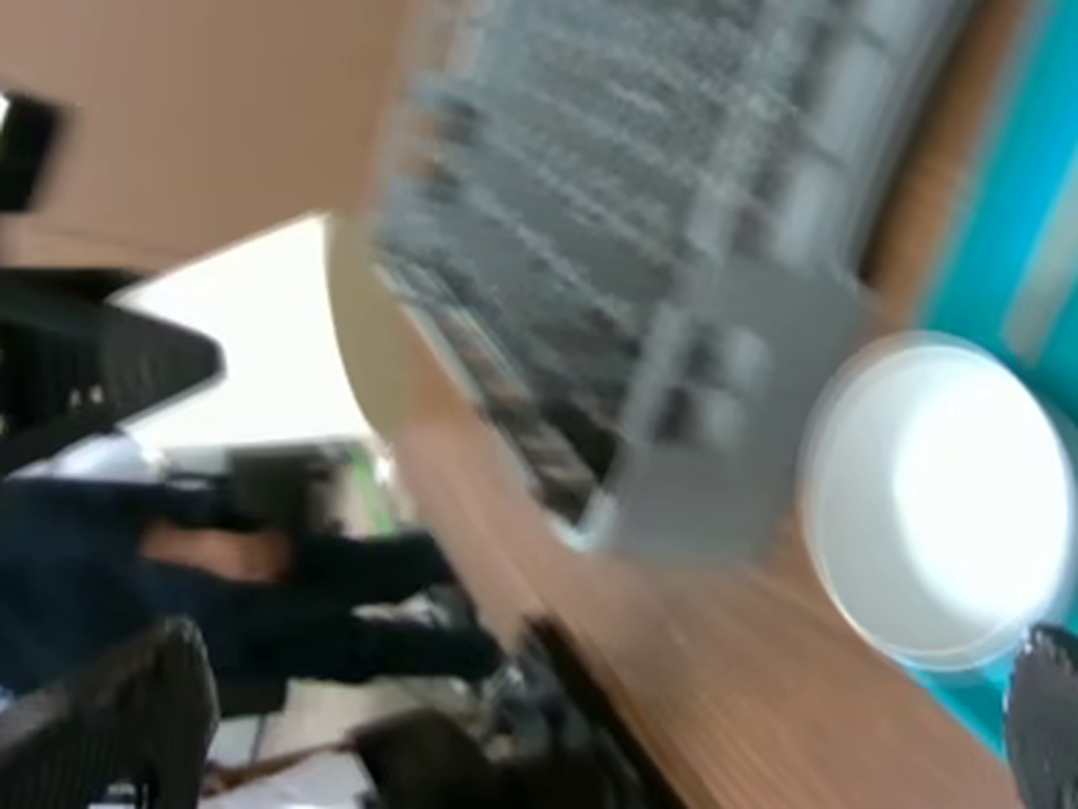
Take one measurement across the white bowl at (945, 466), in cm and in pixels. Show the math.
Physical size: about 11.3 cm
Edges: (841, 612), (1034, 402)
Size in pixels = sqrt((1034 - 841)^2 + (612 - 402)^2) = 285 px
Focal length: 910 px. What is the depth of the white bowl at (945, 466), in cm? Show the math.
Depth = focal length * physical size / size in pixels = 910 * 11.3 / 285 = 36.1 cm
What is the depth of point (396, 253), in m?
0.799
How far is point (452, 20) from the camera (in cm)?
77.3
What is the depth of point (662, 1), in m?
0.604
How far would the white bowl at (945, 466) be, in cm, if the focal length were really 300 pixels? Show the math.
Depth = focal length * physical size / size in pixels = 300 * 11.3 / 285 = 11.9 cm
